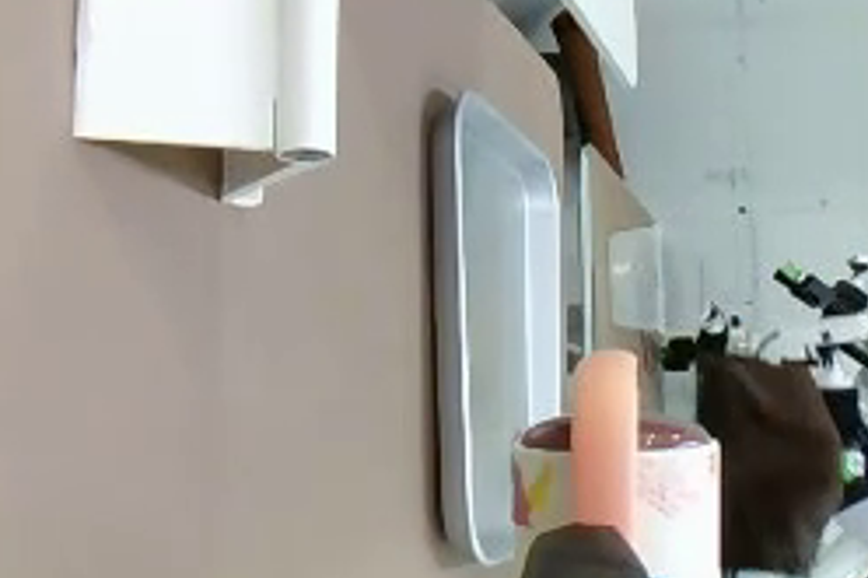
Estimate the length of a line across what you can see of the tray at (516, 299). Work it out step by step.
Real size ≈ 37.1 cm
Edge pixels: (491, 106), (505, 557)
Apparent size = √((505 - 491)² + (557 - 106)²) = 451 px
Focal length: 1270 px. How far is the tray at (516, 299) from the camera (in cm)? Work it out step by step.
Distance = focal length × real size / apparent size = 1270 × 37.1 / 451 = 104.5 cm
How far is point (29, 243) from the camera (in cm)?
46.7
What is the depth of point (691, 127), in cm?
399.7
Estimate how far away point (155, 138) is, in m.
0.50
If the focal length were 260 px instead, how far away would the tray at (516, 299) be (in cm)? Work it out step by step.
Distance = focal length × real size / apparent size = 260 × 37.1 / 451 = 21.4 cm
